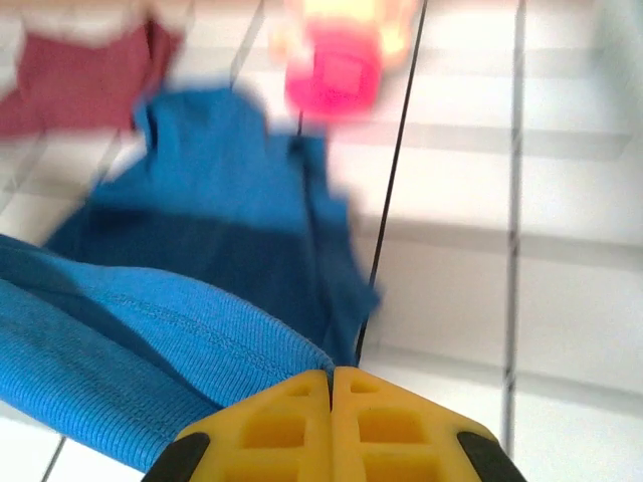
distance from camera to the spot at [29, 461] in mm? Leave out the unit.
284
Report the depth value at the spot at [257, 35]. Report lengths in mm. Leave out the unit.
474
What is the distance between the camera and the spot at [494, 318] in mm? Leave out the unit.
276
What's the depth of the spot at [620, 294] in this frame in mm? Leave out the unit.
269
Tell me how far into the scene the spot at [280, 211] sits, measured from the camera. Report lengths in mm. Leave out the unit.
317
How far back from the spot at [362, 400] is the spot at [628, 195] along the optical axis in mm? Leave out the unit.
227
